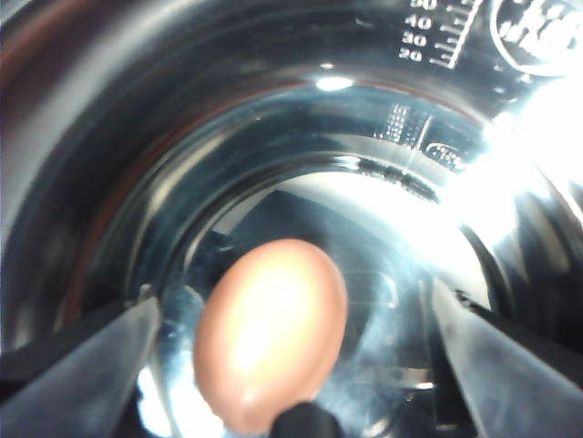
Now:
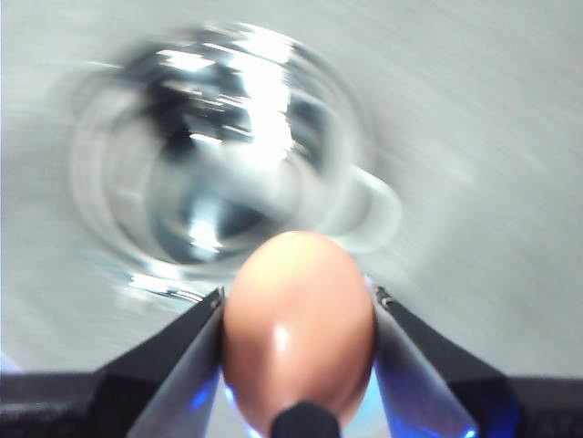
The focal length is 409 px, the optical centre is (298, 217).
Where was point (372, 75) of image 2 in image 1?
out of view
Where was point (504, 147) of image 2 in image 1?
out of view
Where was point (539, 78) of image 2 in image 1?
out of view
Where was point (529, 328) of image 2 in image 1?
out of view
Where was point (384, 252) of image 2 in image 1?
out of view
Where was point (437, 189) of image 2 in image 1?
out of view
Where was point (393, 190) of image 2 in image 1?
out of view
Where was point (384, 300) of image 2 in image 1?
on the gripper
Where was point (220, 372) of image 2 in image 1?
on the gripper
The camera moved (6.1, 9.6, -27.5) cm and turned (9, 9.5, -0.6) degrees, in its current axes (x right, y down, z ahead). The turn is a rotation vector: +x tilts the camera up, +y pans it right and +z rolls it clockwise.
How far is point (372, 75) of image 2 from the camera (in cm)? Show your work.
Same point in image 1: out of view, so can't triangulate
Estimated depth: about 51.2 cm
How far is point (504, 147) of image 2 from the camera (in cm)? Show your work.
Same point in image 1: out of view, so can't triangulate
Estimated depth: about 48.2 cm
